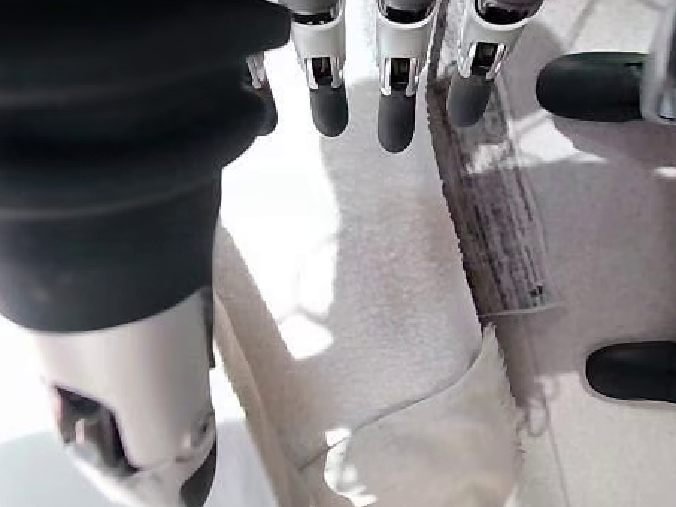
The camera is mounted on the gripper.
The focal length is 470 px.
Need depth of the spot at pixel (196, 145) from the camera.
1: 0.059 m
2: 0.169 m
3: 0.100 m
3
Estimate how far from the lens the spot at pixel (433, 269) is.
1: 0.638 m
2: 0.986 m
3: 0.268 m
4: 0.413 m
4
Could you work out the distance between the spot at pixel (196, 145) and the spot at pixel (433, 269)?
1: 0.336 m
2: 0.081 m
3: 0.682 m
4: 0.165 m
1
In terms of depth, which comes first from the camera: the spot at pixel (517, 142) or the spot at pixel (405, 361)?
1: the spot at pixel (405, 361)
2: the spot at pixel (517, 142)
1
